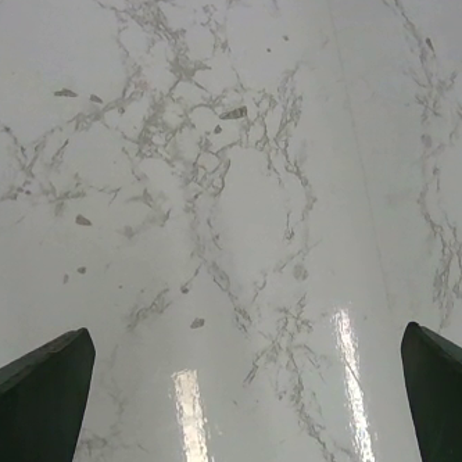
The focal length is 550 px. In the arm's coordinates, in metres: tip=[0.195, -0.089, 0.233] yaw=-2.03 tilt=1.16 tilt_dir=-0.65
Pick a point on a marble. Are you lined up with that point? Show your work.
Marble: at (235, 156)
Where the gripper would land, going straight down: (107, 378)
Error right in the image ≈ 0.086 m
Error up in the image ≈ 0.170 m
Image right, in the arm's axes = (cos(yaw), sin(yaw)) = (cos(-2.03), sin(-2.03)) = (-0.443, -0.896)
Image up, in the arm's axes = (-sin(yaw), cos(yaw)) = (0.896, -0.443)
Move = error right × image right + error up × image up = 0.086 × (-0.443, -0.896) + 0.170 × (0.896, -0.443) = (0.114, -0.152) m
New position = tip + move = (0.195, -0.089) + (0.114, -0.152) = (0.309, -0.241) m
Length of the move = √(0.114² + (-0.152)²) = 0.190 m
Lined up (within 0.02 m)? 0.190 ≥ 0.02, so no
